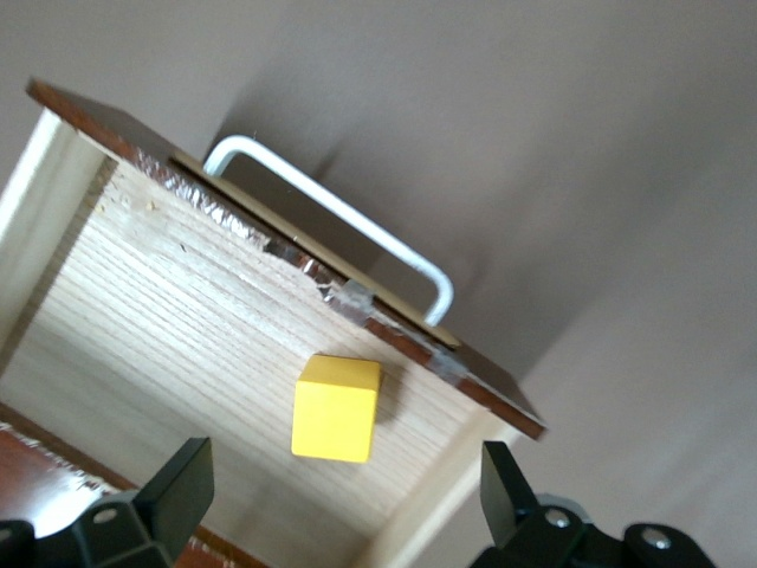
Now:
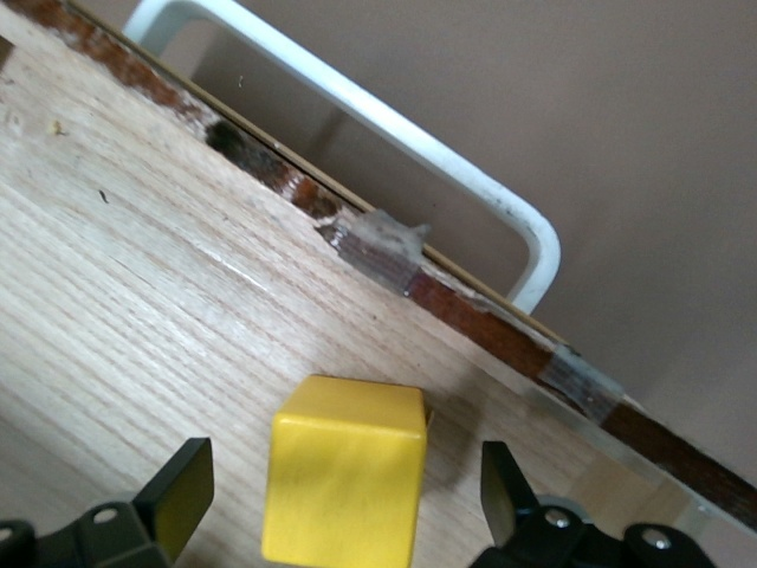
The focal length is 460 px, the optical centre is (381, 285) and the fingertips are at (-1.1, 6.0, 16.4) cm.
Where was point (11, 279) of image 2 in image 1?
[126, 297]
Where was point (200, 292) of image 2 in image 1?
[245, 306]
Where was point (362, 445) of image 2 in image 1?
[343, 396]
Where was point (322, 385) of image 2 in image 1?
[321, 361]
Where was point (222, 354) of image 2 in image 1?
[260, 342]
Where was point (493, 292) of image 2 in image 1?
[414, 315]
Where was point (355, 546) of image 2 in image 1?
[339, 448]
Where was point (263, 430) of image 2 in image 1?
[286, 386]
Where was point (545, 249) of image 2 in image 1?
[444, 291]
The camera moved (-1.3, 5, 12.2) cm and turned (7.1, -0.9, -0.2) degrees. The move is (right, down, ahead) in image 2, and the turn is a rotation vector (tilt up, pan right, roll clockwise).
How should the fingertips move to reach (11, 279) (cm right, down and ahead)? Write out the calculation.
Same point in image 1: (126, 297)
Lens distortion: small
Corrected for the turn = (126, 297) rotated by (-7.1, 0.9, 0.2) degrees = (133, 353)
Disparity in x = 133 − 11 = 122 px
Pixels from centre = 133 − 381 = -248 px
Depth = (focal length × move right − pixels from centre × move ahead) ÷ disparity = (460 × (-1.3) − (-248) × 12.2) ÷ 122 = (-598 − (-3025.6)) ÷ 122 = 2427.6 ÷ 122 = 19.9 cm
Right of the camera ≈ -16.3 cm
Down from the camera ≈ -0.3 cm
From the fingertips = (right, down, depth) − fingertips = (-16.3, -0.3, 19.9) − (-1.1, 6.0, 16.4) = (-15.2, -6.3, 3.5) cm
Between the fingers? no
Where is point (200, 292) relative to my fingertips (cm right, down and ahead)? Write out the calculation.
Same point in image 1: (245, 306)
Lens distortion: small
Corrected for the turn = (245, 306) rotated by (-7.1, 0.9, 0.2) degrees = (251, 363)
Disparity in y = 363 − 292 = 71 px
Pixels from centre = 363 − 285 = 78 px
Depth = (focal length × move down − pixels from centre × move ahead) ÷ disparity = (460 × 5 − 78 × 12.2) ÷ 71 = (2300 − 951.6) ÷ 71 = 1348.4 ÷ 71 = 19.0 cm
Right of the camera = (x − centre x) × depth ÷ focal length = (200 − 381) × 19.0 ÷ 460 = -7.5 cm
Down from the camera = (y − centre y) × depth ÷ focal length = (292 − 285) × 19.0 ÷ 460 = 0.3 cm
From the fingertips = (right, down, depth) − fingertips = (-7.5, 0.3, 19.0) − (-1.1, 6.0, 16.4) = (-6.4, -5.7, 2.6) cm
Between the fingers? no
